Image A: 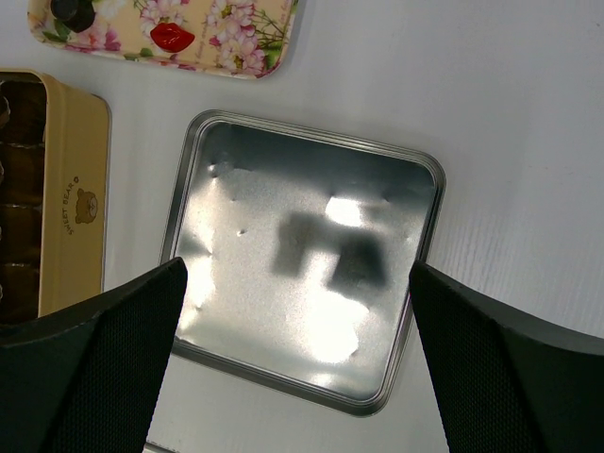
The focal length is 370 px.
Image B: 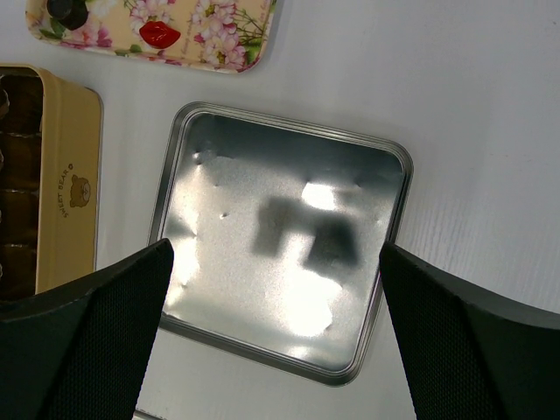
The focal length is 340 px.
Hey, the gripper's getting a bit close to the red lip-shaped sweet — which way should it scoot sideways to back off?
right
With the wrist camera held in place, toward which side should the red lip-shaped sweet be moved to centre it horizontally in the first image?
right
